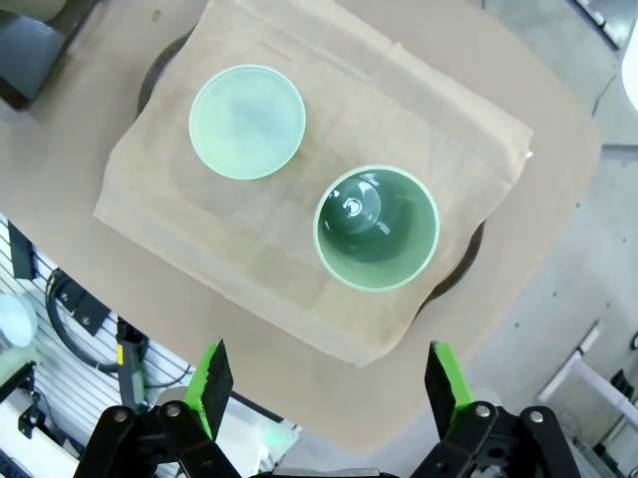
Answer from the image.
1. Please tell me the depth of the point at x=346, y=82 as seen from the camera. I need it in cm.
The depth is 36.3cm.
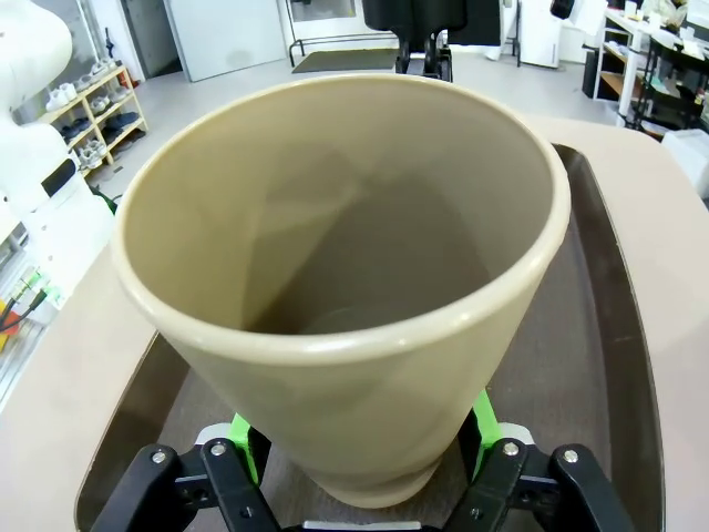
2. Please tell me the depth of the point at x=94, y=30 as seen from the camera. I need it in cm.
The depth is 225.5cm.
